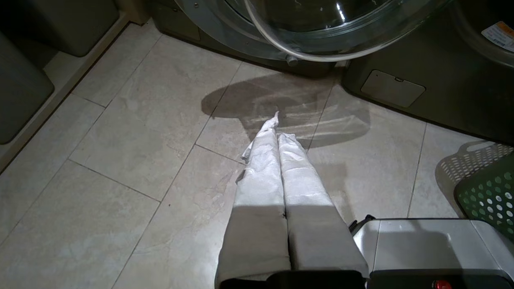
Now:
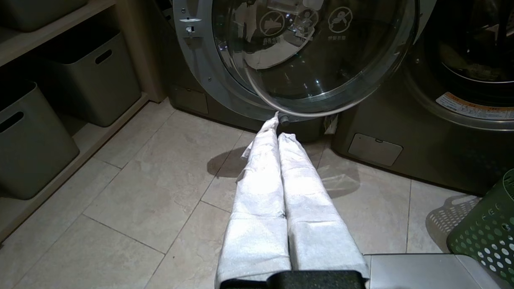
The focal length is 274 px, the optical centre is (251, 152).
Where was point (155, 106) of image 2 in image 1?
[137, 29]
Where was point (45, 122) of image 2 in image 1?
[1, 54]
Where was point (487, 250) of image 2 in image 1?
[499, 207]
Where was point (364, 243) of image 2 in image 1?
[368, 192]
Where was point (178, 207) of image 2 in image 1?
[171, 152]
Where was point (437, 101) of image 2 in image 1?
[483, 33]
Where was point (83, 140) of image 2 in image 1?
[56, 74]
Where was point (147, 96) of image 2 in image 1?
[126, 16]
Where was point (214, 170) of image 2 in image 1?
[210, 109]
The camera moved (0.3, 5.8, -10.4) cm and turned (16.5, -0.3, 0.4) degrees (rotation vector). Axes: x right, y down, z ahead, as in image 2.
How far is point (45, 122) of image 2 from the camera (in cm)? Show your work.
Match in image 1: (1, 54)
Lens distortion: small
Without the rotation = (1, 54) rotated by (-16.5, 0.3, -0.4) degrees = (17, 139)
Parallax in x = 17 − 45 = -28 px
Pixels from centre = 17 − 251 = -234 px
Depth = (focal length × move right − pixels from centre × move ahead) ÷ parallax = (274 × 0.3 − (-234) × (-10.4)) ÷ (-28) = (82.2 − 2433.6) ÷ (-28) = -2351.4 ÷ (-28) = 84.0 cm
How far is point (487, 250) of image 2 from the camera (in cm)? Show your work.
Match in image 1: (499, 207)
Lens distortion: small
Without the rotation = (499, 207) rotated by (-16.5, 0.3, -0.4) degrees = (529, 295)
Parallax in y = 295 − 250 = 45 px
Pixels from centre = 295 − 152 = 143 px
Depth = (focal length × move down − pixels from centre × move ahead) ÷ parallax = (274 × 5.8 − 143 × (-10.4)) ÷ 45 = (1589.2 − (-1487.2)) ÷ 45 = 3076.4 ÷ 45 = 68.4 cm
